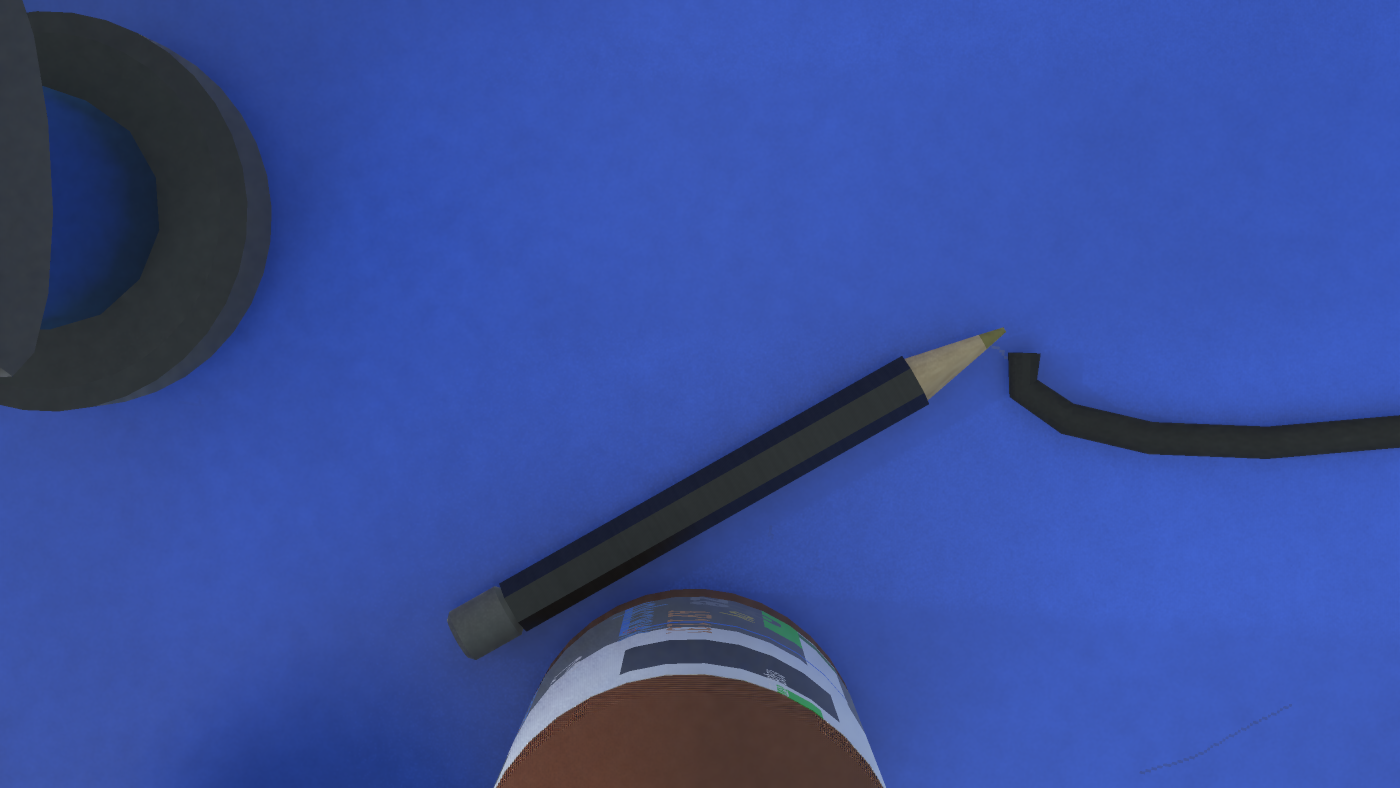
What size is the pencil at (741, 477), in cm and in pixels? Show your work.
Actual size ≈ 11.5 cm
Edges: (455, 639), (1004, 329)
Size in the image = √((1004 − 455)² + (639 − 329)²) = 630 px
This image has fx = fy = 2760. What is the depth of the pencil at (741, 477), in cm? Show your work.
Depth = focal length × actual size ÷ size in the image = 2760 × 11.5 ÷ 630 = 50.4 cm
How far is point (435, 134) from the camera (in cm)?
50.9
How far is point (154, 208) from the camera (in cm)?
47.1
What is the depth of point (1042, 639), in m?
0.51
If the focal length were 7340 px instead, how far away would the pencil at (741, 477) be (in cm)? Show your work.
Depth = focal length × actual size ÷ size in the image = 7340 × 11.5 ÷ 630 = 134.0 cm
